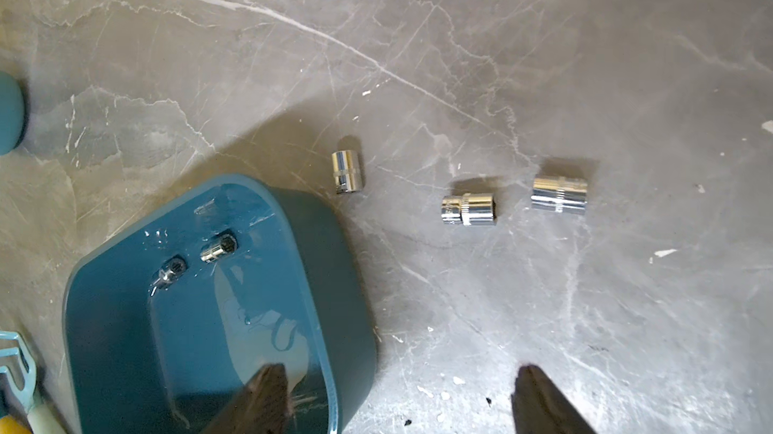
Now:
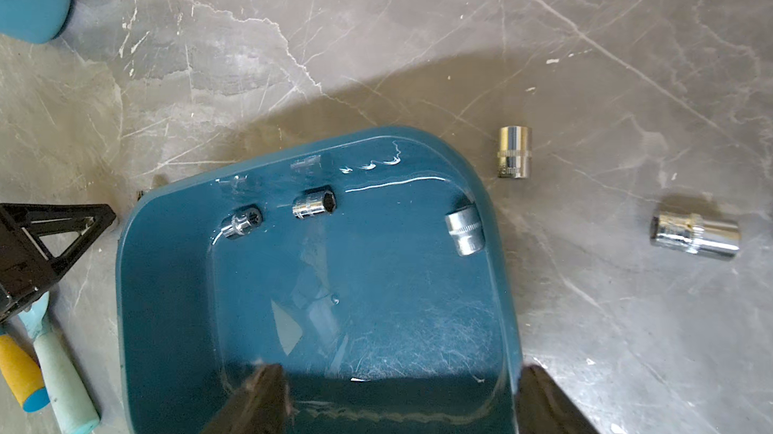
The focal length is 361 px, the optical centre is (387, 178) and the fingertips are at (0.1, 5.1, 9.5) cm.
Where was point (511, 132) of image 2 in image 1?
[339, 156]
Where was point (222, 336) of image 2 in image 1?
[168, 374]
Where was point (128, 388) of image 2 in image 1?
[81, 430]
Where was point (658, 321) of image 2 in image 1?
[469, 284]
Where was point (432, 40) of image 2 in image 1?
[284, 93]
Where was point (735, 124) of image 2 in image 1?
[490, 116]
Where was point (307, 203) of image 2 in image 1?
[211, 248]
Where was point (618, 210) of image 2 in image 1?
[428, 201]
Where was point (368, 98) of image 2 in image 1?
[247, 149]
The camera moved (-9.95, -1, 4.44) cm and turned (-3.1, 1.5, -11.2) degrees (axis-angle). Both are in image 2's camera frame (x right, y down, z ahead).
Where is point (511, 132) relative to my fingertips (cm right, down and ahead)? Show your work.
Same point in image 1: (339, 156)
Lens distortion: small
Without the rotation = (339, 156) rotated by (3.1, -1.5, 11.2) degrees = (336, 126)
Parallax in x = 336 - 511 = -175 px
Pixels from centre = 336 - 387 = -51 px
Depth = (focal length * move right - pixels from centre * move ahead) / parallax = (361 * (-9.95) - (-51) * 4.44) / (-175) = (-3591.95 - (-226.44)) / (-175) = -3365.51 / (-175) = 19.2 cm
Right of the camera = (x - centre x) * depth / focal length = (511 - 387) * 19.2 / 361 = 6.6 cm
Down from the camera = (y - centre y) * depth / focal length = (132 - 178) * 19.2 / 361 = -2.4 cm
From the fingertips = (right, down, depth) - fingertips = (6.6, -2.4, 19.2) - (0.1, 5.1, 9.5) = (6.5, -7.5, 9.7) cm
Between the fingers? no
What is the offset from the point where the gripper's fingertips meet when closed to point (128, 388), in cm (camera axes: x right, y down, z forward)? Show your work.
Same point in image 1: (81, 430)
Lens distortion: small
Without the rotation = (81, 430) rotated by (3.1, -1.5, 11.2) degrees = (33, 344)
Parallax in x = 33 - 128 = -95 px
Pixels from centre = 33 - 387 = -354 px
Depth = (focal length * move right - pixels from centre * move ahead) / parallax = (361 * (-9.95) - (-354) * 4.44) / (-95) = (-3591.95 - (-1571.76)) / (-95) = -2020.19 / (-95) = 21.3 cm
Right of the camera: about -15.4 cm
Down from the camera: about 11.6 cm
From the fingertips = (right, down, depth) - fingertips = (-15.4, 11.6, 21.3) - (0.1, 5.1, 9.5) = (-15.5, 6.5, 11.8) cm
Between the fingers? no
